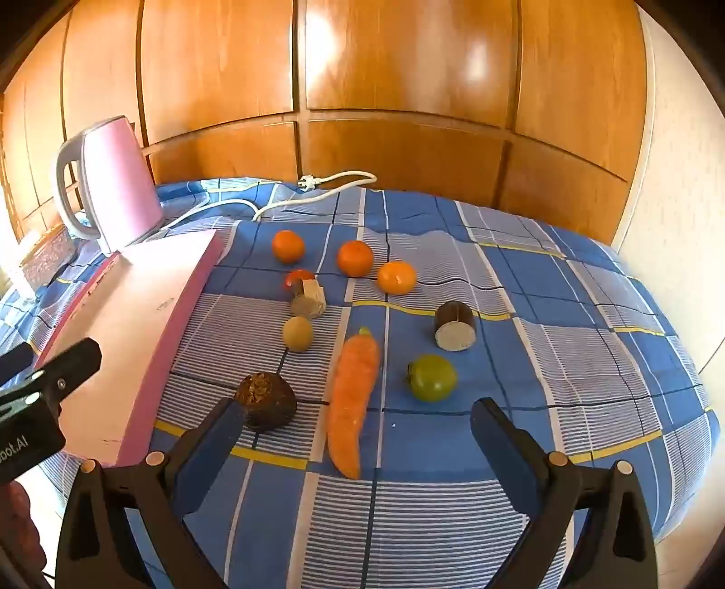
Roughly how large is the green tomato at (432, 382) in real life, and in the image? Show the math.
Real span: about 3.3 cm
Edge pixels: (432, 354), (432, 402)
Apparent span = 402 - 354 = 48 px
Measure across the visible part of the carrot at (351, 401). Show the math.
Real span: about 2.3 cm
Edge pixels: (331, 398), (367, 404)
Apparent span = sqrt((367 - 331)^2 + (404 - 398)^2) = 36 px
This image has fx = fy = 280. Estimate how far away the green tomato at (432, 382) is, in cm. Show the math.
Distance from the camera = focal length * real span / apparent span = 280 * 3.3 / 48 = 19.2 cm
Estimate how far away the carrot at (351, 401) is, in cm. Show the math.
Distance from the camera = focal length * real span / apparent span = 280 * 2.3 / 36 = 17.9 cm
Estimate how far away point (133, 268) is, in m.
0.30
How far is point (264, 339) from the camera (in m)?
0.23
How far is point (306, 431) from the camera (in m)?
0.17
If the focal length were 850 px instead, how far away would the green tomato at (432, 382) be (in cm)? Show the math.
Distance from the camera = focal length * real span / apparent span = 850 * 3.3 / 48 = 58.4 cm
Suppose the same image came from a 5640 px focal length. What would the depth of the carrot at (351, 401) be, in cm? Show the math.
Distance from the camera = focal length * real span / apparent span = 5640 * 2.3 / 36 = 360.3 cm
